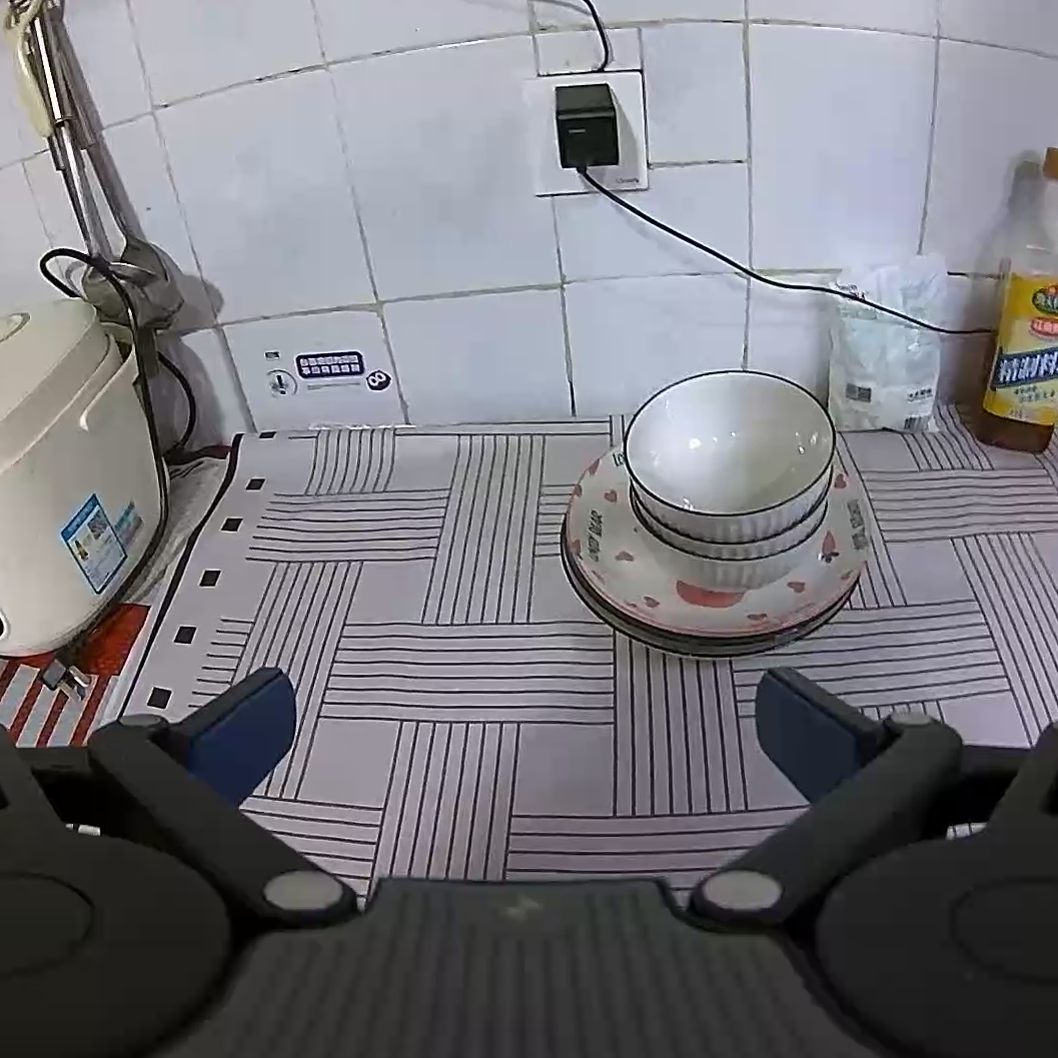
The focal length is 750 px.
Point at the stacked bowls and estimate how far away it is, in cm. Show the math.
Location: (729, 473)
Endpoints: (624, 464), (834, 464)
Size in the image = 834 - 624 = 210 px
Real size: about 11.5 cm
Depth = focal length * real size / size in the image = 750 * 11.5 / 210 = 41.1 cm
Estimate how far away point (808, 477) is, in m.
0.386
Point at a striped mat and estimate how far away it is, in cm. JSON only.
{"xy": [407, 585], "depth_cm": 51.1}
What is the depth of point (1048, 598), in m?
0.420
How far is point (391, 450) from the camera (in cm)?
63.0
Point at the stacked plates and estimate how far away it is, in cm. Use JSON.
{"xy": [709, 593], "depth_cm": 44.5}
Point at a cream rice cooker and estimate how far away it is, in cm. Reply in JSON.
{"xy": [9, 473], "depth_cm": 40.1}
